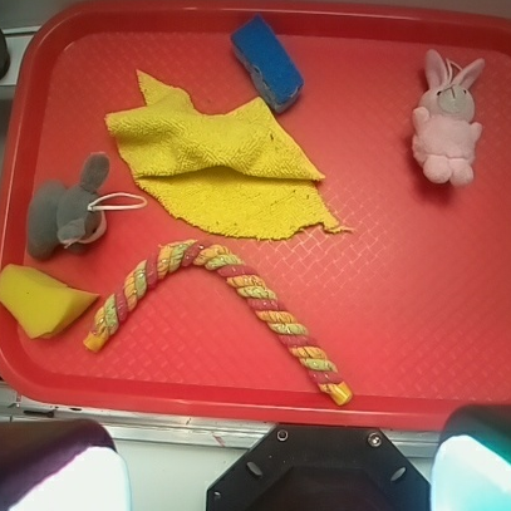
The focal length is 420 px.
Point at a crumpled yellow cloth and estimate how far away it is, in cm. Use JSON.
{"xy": [216, 163], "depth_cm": 28.8}
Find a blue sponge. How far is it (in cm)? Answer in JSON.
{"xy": [265, 62], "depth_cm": 30.1}
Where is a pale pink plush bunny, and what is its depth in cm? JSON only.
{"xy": [447, 121], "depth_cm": 28.7}
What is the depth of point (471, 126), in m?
0.289
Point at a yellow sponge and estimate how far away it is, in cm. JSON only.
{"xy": [40, 303], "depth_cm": 27.7}
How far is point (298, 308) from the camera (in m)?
0.297
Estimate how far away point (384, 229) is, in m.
0.301
